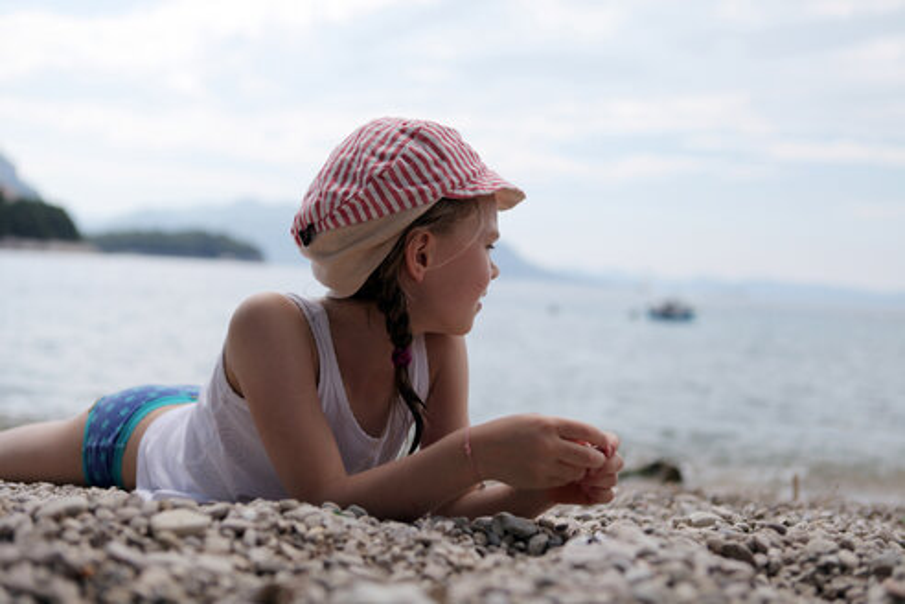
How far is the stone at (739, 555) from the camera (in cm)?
268.0
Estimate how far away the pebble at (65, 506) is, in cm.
230.1
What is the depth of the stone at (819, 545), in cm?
276.0
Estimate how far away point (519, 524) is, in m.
2.766
